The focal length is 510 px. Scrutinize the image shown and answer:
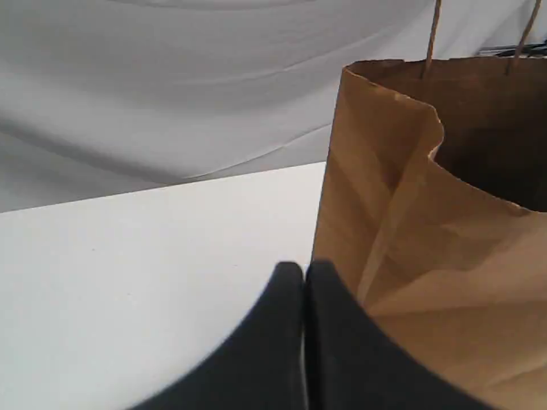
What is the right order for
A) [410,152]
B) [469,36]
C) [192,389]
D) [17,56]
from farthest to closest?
[469,36] > [17,56] > [410,152] > [192,389]

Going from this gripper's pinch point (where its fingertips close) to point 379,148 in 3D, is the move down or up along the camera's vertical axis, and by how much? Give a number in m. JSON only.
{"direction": "up", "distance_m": 0.061}

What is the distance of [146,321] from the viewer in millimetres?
517

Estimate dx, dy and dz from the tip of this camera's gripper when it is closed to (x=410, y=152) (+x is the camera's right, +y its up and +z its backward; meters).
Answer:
(0.081, 0.057, -0.206)

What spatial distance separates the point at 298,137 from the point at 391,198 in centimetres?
109.4

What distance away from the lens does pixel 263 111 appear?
1.32 meters

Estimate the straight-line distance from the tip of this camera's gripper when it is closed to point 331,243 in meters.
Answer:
0.31

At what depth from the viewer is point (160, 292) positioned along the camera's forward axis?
1.793 ft

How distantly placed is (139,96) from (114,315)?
74.1cm

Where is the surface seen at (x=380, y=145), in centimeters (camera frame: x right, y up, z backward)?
(7.3, 4.0, -34.2)

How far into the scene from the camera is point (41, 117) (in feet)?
3.60

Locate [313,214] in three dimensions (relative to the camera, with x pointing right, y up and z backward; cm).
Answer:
(5.1, -1.3, -65.0)

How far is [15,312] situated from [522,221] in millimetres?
473

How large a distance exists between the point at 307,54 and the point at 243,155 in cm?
31.3

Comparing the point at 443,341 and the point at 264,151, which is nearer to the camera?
the point at 443,341

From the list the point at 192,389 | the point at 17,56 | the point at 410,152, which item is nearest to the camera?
the point at 192,389

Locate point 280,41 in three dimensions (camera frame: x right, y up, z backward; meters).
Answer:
(0.017, 0.399, -1.233)

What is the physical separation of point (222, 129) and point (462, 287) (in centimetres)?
105.6

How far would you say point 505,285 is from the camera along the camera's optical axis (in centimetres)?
30.3

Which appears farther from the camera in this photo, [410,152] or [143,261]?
[143,261]

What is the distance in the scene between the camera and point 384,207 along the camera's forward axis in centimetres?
35.6

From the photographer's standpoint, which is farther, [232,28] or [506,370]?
[232,28]

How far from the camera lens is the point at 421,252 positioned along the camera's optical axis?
0.29 metres

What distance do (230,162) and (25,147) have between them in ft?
1.56

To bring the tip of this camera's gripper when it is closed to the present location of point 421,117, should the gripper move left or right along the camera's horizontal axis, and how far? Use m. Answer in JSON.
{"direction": "right", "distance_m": 0.085}

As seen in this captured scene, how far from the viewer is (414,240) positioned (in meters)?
0.28

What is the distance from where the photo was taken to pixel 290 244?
0.61 meters
